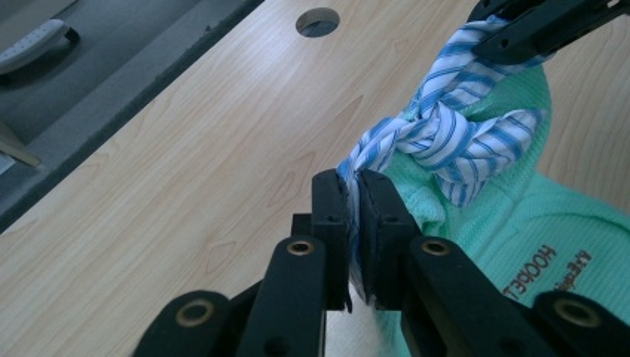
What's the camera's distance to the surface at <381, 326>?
Estimated at 8.3 in.

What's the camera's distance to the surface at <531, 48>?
Estimated at 4.3 in.

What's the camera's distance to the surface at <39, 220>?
Estimated at 11.5 in.

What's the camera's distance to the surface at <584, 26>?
Estimated at 4.5 in.

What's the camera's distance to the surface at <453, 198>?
Estimated at 5.3 in.

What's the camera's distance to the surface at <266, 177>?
Estimated at 10.8 in.

